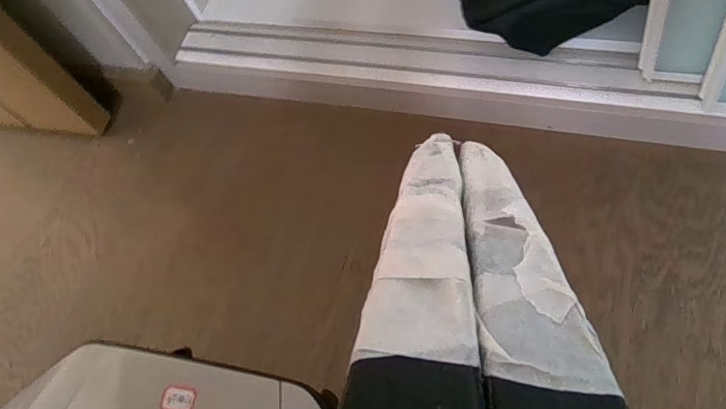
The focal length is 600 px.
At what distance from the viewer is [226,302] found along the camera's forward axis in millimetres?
868

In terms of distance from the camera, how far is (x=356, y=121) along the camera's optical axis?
0.955 m

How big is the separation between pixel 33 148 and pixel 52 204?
142 mm

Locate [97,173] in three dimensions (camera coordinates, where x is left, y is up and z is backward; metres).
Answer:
(0.445, 0.054, -1.040)

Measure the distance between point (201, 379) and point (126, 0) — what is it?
0.618 metres

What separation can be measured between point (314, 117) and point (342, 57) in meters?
0.111

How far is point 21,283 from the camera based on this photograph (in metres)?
0.973

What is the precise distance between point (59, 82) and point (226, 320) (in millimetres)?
464

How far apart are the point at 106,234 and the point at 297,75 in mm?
392

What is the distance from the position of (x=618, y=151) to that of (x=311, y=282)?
0.467 meters

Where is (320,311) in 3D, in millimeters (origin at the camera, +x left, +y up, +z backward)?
(56, -144, -826)

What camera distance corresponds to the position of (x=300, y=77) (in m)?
0.952

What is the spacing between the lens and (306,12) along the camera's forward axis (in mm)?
989

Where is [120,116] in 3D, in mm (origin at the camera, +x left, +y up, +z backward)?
(426, 157, -1086)

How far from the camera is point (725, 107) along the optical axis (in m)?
0.725

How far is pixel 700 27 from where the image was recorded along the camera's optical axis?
67.5cm

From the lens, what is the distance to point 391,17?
93.9 centimetres

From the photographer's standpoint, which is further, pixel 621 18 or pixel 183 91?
pixel 183 91

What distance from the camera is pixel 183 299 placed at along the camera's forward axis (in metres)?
0.889

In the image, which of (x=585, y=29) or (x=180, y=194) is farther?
(x=180, y=194)
